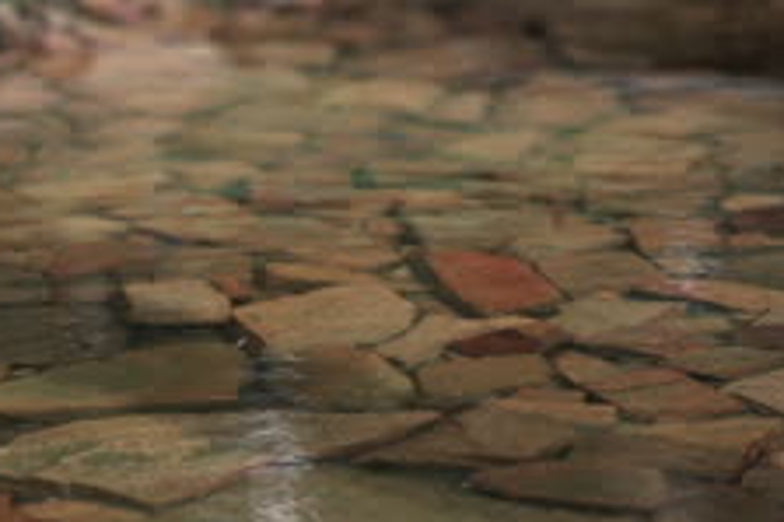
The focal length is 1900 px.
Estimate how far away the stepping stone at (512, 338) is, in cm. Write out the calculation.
Edge pixels: (448, 344), (564, 337)
Real size ≈ 24.0 cm
Size in the image = √((564 − 448)² + (344 − 337)²) = 116 px
Depth = focal length × real size / size in the image = 1900 × 24.0 / 116 = 393.1 cm
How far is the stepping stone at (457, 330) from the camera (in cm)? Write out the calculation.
Edge pixels: (397, 362), (523, 317)
Real size ≈ 27.7 cm
Size in the image = √((523 − 397)² + (362 − 317)²) = 134 px
Depth = focal length × real size / size in the image = 1900 × 27.7 / 134 = 392.8 cm
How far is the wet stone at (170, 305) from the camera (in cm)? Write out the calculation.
Edge pixels: (123, 303), (231, 303)
Real size ≈ 23.7 cm
Size in the image = 231 − 123 = 108 px
Depth = focal length × real size / size in the image = 1900 × 23.7 / 108 = 416.9 cm
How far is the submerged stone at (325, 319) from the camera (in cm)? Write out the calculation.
Edge pixels: (242, 328), (416, 307)
Real size ≈ 37.3 cm
Size in the image = √((416 − 242)² + (328 − 307)²) = 175 px
Depth = focal length × real size / size in the image = 1900 × 37.3 / 175 = 405.0 cm
